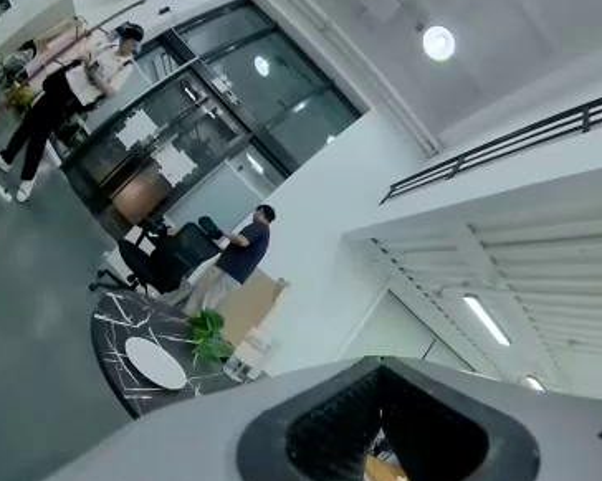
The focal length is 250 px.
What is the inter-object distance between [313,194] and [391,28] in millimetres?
3478

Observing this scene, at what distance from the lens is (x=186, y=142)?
12.275ft

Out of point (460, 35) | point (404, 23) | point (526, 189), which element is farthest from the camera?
point (404, 23)

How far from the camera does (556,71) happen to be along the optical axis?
163.4cm

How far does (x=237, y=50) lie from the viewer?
4053mm

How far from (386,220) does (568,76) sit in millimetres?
3019

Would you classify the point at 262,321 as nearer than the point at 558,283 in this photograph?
No

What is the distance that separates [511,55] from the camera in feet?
7.837

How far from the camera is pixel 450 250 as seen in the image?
2.579 meters

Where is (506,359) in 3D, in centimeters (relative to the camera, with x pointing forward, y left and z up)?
(361.4, -396.7, -252.7)

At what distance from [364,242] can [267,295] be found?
1707mm

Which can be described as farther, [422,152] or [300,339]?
[422,152]

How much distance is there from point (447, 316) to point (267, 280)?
3390mm

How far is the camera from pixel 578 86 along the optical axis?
58.63 inches

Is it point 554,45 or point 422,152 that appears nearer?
point 554,45

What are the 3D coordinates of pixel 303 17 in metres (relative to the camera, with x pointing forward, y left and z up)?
(3.860, 0.236, 4.153)

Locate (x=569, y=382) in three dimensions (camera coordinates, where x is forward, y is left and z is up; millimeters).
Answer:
(2366, -4452, -2665)

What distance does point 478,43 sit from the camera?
2689 millimetres

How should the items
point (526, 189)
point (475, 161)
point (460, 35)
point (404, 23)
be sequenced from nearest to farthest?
point (526, 189) → point (475, 161) → point (460, 35) → point (404, 23)

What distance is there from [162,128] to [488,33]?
5.265 m

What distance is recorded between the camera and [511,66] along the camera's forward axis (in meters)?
2.500

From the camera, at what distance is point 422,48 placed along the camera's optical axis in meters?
3.456

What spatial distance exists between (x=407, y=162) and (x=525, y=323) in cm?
338.7
